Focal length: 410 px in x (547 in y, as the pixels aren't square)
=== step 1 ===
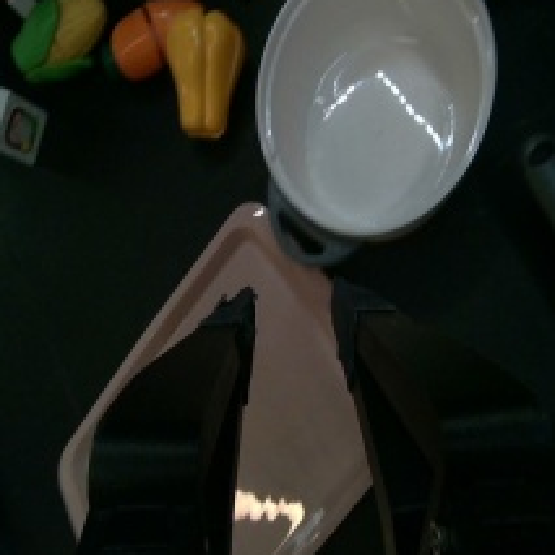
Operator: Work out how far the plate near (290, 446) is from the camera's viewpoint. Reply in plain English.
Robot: Its depth is about 26.0 centimeters.
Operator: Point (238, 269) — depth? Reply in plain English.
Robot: Roughly 28.9 centimeters from the viewpoint.
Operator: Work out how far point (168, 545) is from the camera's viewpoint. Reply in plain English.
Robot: Around 6.7 centimeters.
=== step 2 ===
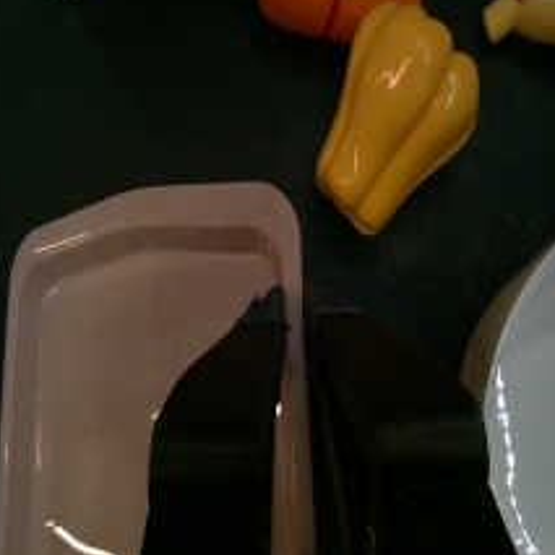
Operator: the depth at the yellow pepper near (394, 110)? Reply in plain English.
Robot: Around 13.9 centimeters.
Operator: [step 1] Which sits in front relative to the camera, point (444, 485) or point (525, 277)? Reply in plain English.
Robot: It looks like point (444, 485) is nearer.
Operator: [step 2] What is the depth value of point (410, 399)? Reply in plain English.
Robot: Estimated at 7.7 centimeters.
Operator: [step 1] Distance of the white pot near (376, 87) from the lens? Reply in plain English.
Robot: Roughly 26.2 centimeters from the viewpoint.
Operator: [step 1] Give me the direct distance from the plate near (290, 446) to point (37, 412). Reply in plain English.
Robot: Approximately 23.0 centimeters.
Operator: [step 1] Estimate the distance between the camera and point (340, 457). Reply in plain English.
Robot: 24.7 centimeters.
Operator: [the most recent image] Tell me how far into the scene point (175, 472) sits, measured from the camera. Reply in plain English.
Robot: That's 7.1 centimeters.
